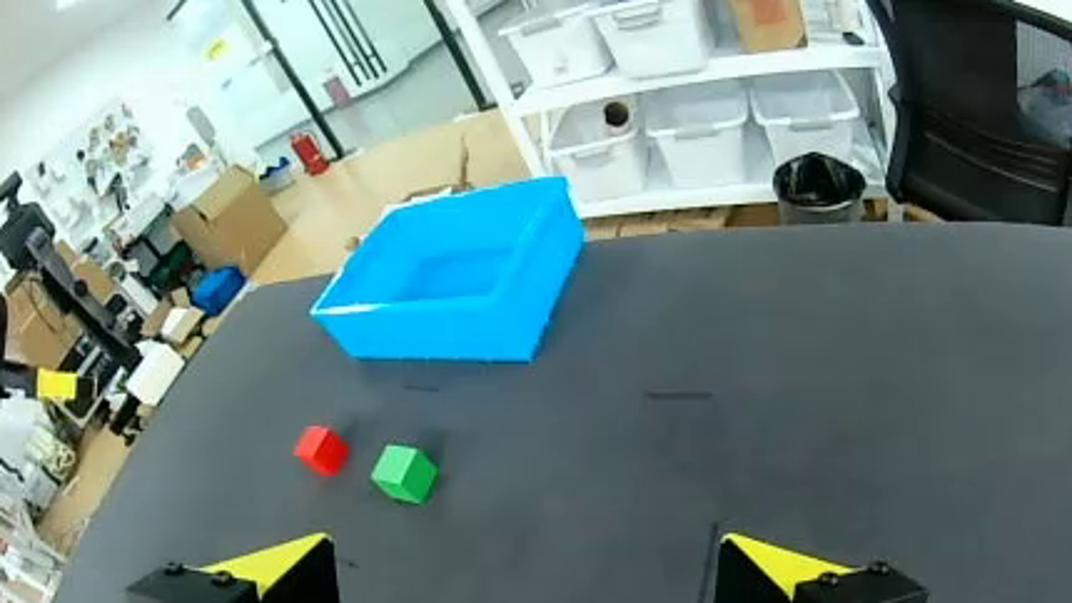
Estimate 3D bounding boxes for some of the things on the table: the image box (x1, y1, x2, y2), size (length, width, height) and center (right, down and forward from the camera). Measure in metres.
1. green cube: [371, 444, 439, 503], [0.035, 0.034, 0.027], [-0.093, 0.123, 0.353] m

